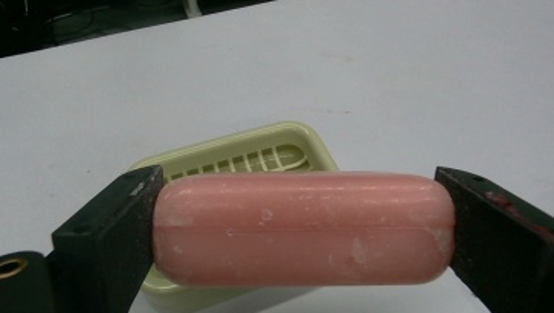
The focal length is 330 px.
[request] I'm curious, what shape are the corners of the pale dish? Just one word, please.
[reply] Rounded
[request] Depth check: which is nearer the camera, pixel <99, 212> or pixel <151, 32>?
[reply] pixel <99, 212>
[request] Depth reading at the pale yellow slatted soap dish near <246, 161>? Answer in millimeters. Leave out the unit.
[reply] 212
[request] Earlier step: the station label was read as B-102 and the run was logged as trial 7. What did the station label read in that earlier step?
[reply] The station label read B-102.
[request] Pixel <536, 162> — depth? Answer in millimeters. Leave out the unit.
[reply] 241
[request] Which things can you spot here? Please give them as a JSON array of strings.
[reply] ["pink bar of soap", "pale yellow-green slatted dish", "dark gripper jaws", "white surface"]
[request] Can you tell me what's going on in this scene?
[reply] A dark two-jawed gripper is holding a pink bar of soap by its ends. Behind and partly beneath it in view is a pale yellow-green slatted dish on a plain white surface. Some dark clutter shows at the top left, past the edge of the surface.
